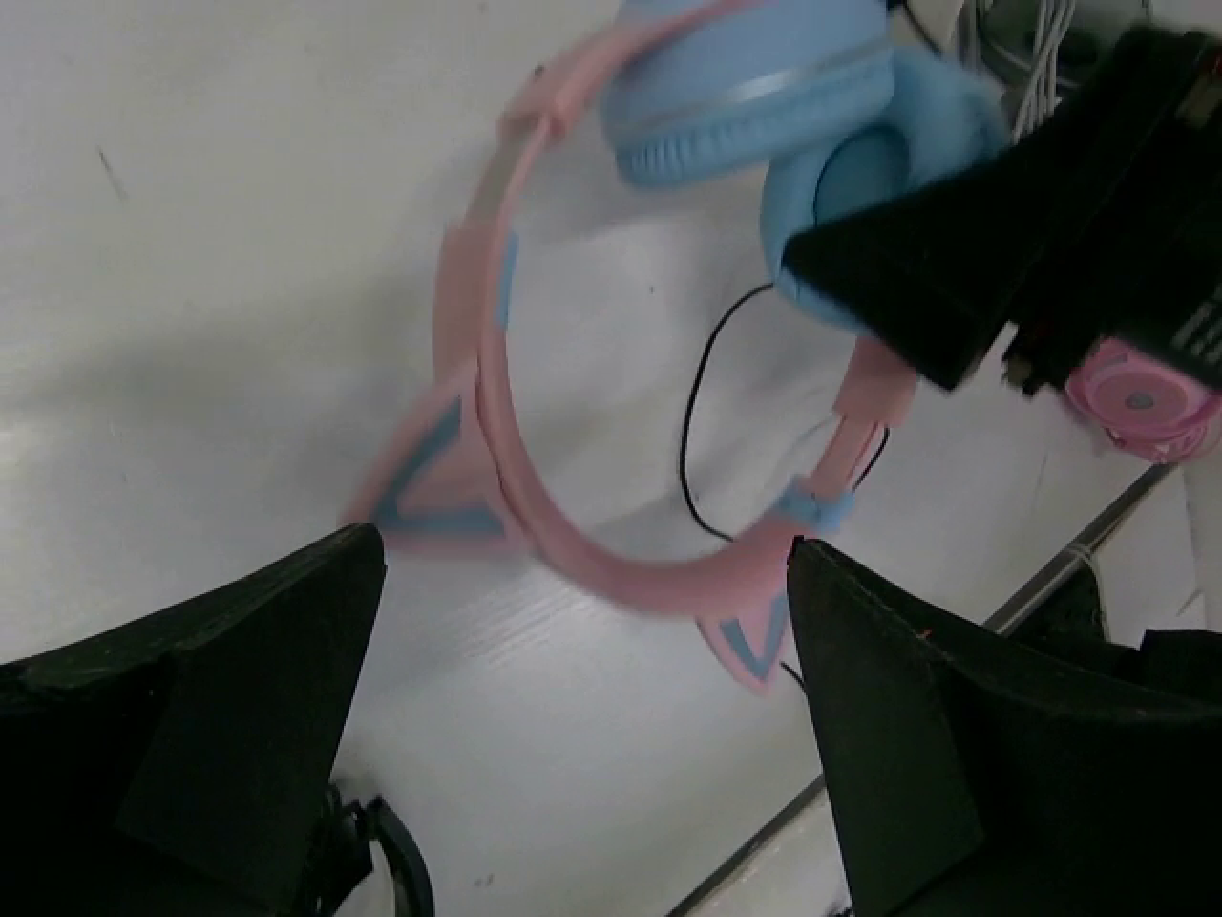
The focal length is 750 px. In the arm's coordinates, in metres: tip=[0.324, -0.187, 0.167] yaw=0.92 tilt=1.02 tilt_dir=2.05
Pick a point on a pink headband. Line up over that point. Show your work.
Pink headband: pixel (455, 488)
Spot straight below the gripper: (448, 525)
Error right in the picture ≈ -0.001 m
Error up in the picture ≈ 0.011 m
Picture right, in the arm's axes = (cos(yaw), sin(yaw)) = (cos(0.92), sin(0.92)) = (0.606, 0.796)
Picture up, in the arm's axes = (-sin(yaw), cos(yaw)) = (-0.796, 0.606)
Move = error right * picture right + error up * picture up = -0.001 * (0.606, 0.796) + 0.011 * (-0.796, 0.606) = (-0.009, 0.006) m
Goal = tip + move = (0.324, -0.187) + (-0.009, 0.006) = (0.315, -0.181) m
Distance to move = sqrt((-0.009)^2 + 0.006^2) = 0.011 m
Lined up before the move (within 0.02 m)? 0.011 < 0.02, so yes
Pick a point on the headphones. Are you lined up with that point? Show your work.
Headphones: pixel (707, 86)
Spot straight below the gripper: (448, 525)
Error right in the picture ≈ 0.053 m
Error up in the picture ≈ 0.117 m
Picture right, in the arm's axes = (cos(yaw), sin(yaw)) = (cos(0.92), sin(0.92)) = (0.606, 0.796)
Picture up, in the arm's axes = (-sin(yaw), cos(yaw)) = (-0.796, 0.606)
Move = error right * picture right + error up * picture up = 0.053 * (0.606, 0.796) + 0.117 * (-0.796, 0.606) = (-0.061, 0.113) m
Goal = tip + move = (0.324, -0.187) + (-0.061, 0.113) = (0.263, -0.074) m
Distance to move = sqrt((-0.061)^2 + 0.113^2) = 0.128 m
Lined up (within 0.02 m)? 0.128 >= 0.02, so no
